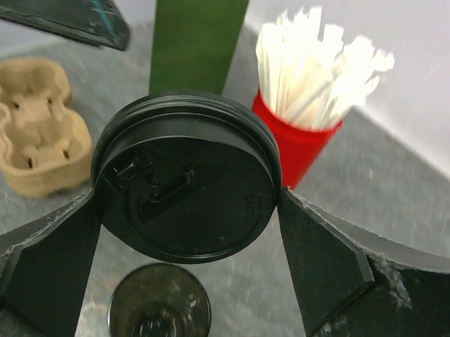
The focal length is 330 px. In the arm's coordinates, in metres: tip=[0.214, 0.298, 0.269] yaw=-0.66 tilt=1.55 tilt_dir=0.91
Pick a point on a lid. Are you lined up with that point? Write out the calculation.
Lid: at (186, 167)
Spot straight below the gripper: (189, 197)
Error right in the image ≈ -0.004 m
Error up in the image ≈ -0.003 m
Image right, in the arm's axes = (cos(yaw), sin(yaw)) = (cos(-0.66), sin(-0.66)) = (0.790, -0.613)
Image up, in the arm's axes = (-sin(yaw), cos(yaw)) = (0.613, 0.790)
Move = error right * image right + error up * image up = -0.004 * (0.790, -0.613) + (-0.003) * (0.613, 0.790) = (-0.005, 0.000) m
Target = tip + move = (0.214, 0.298) + (-0.005, 0.000) = (0.209, 0.298) m
Length of the move = sqrt((-0.005)^2 + 0.000^2) = 0.005 m
Lined up (within 0.02 m)? 0.005 < 0.02, so yes
